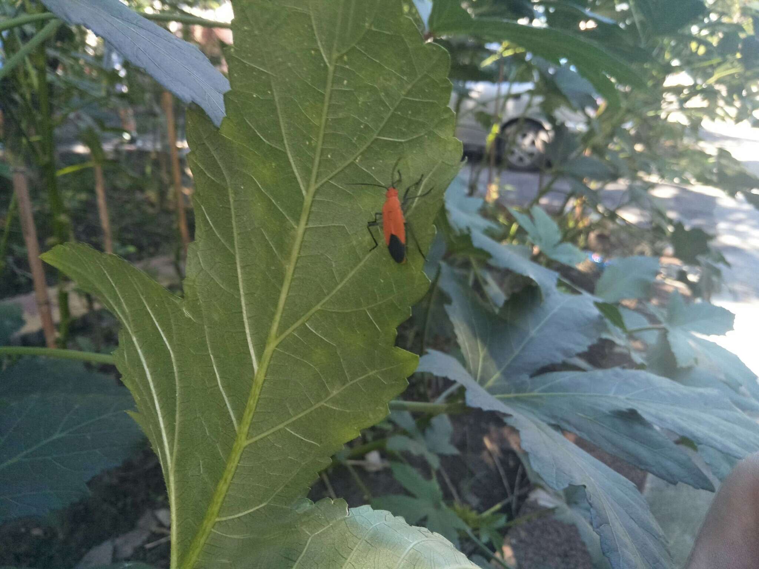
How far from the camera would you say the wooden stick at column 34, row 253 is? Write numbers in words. one hundred five centimetres
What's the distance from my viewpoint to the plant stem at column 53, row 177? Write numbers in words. one hundred seven centimetres
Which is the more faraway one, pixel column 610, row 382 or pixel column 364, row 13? pixel column 610, row 382
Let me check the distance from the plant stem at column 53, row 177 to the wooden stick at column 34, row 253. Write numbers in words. fifteen centimetres
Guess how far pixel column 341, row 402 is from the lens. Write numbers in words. fifty-one centimetres
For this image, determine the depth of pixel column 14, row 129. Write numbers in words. one hundred six centimetres
